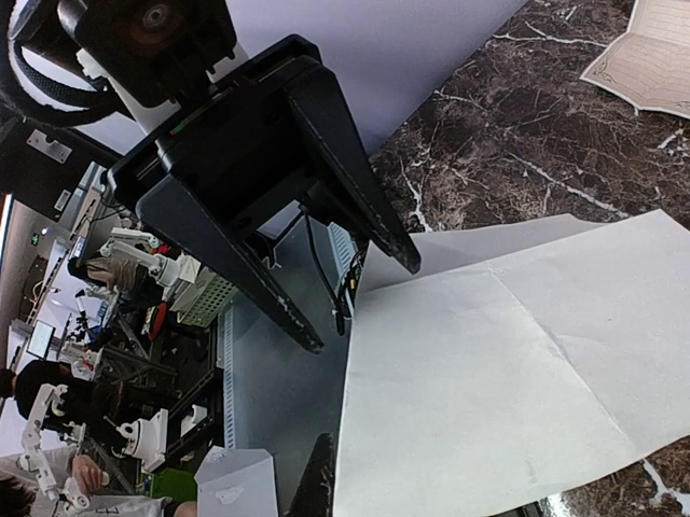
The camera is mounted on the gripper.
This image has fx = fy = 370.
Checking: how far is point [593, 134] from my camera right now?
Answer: Relative to the camera, point [593, 134] sits at a depth of 13.2 inches.
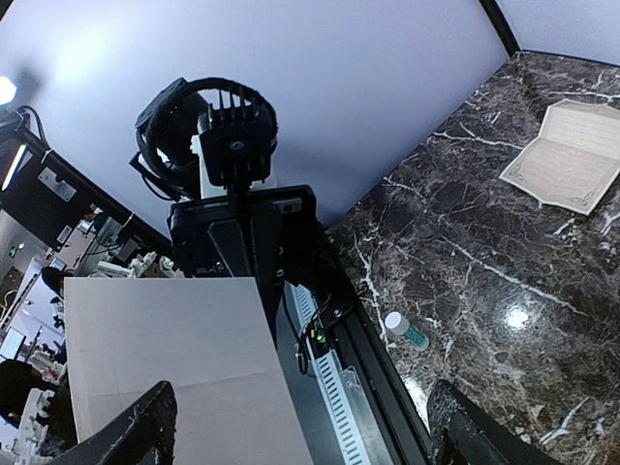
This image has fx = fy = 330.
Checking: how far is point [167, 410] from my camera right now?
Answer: Relative to the camera, point [167, 410] sits at a depth of 3.3 inches.
